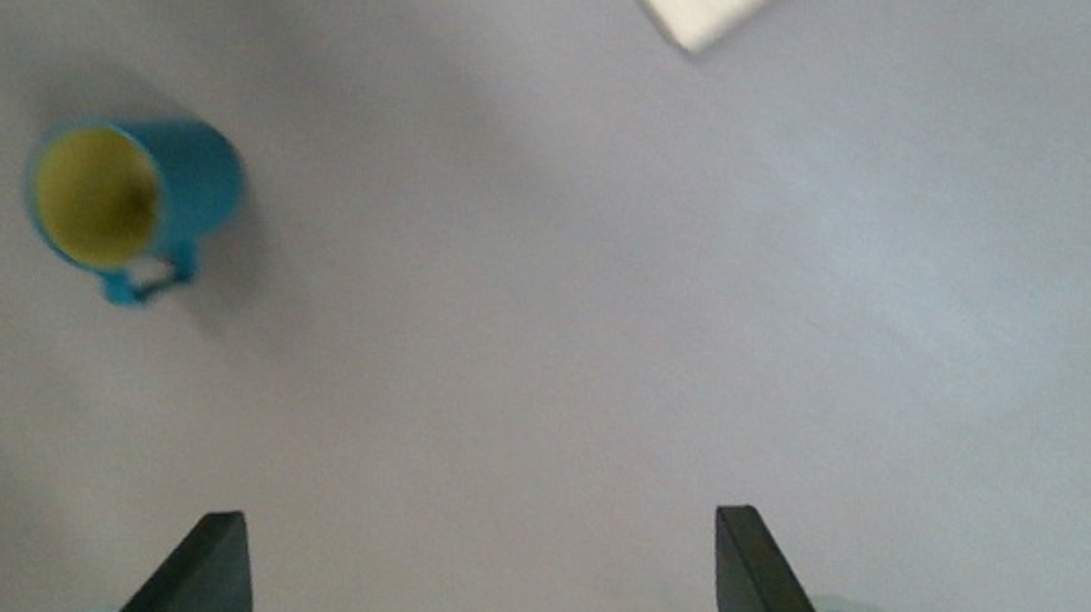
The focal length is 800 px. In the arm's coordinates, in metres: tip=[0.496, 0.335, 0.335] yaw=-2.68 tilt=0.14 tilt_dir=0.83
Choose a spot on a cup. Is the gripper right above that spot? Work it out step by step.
Cup: at (121, 195)
Going straight down, the gripper lands at: (586, 236)
Gap right in the picture ≈ -0.285 m
Gap up in the picture ≈ 0.030 m
Picture right, in the arm's axes = (cos(yaw), sin(yaw)) = (cos(-2.68), sin(-2.68)) = (-0.895, -0.445)
Picture up, in the arm's axes = (-sin(yaw), cos(yaw)) = (0.445, -0.895)
Move = gap right * picture right + gap up * picture up = -0.285 * (-0.895, -0.445) + 0.030 * (0.445, -0.895) = (0.268, 0.100) m
Target = tip + move = (0.496, 0.335) + (0.268, 0.100) = (0.764, 0.435) m
Distance to move = sqrt(0.268^2 + 0.100^2) = 0.286 m
Lined up (within 0.02 m)? 0.286 >= 0.02, so no
